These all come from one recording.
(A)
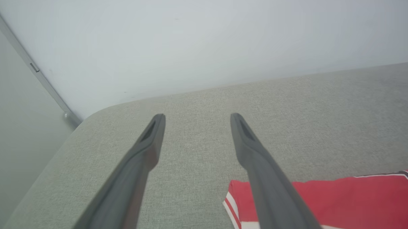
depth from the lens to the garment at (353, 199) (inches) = 7
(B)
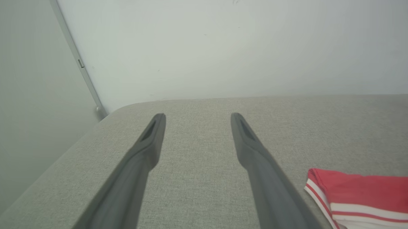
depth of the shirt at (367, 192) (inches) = 8
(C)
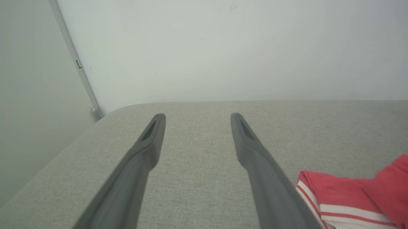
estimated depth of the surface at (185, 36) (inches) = 23
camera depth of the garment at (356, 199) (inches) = 8
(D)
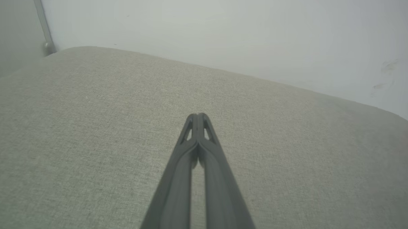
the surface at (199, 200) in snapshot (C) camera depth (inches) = 9
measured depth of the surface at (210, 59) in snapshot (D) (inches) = 26
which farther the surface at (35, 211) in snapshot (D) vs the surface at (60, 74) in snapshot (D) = surface at (60, 74) in snapshot (D)
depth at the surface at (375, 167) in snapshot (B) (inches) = 9
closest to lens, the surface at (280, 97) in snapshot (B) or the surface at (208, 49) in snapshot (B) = surface at (280, 97) in snapshot (B)
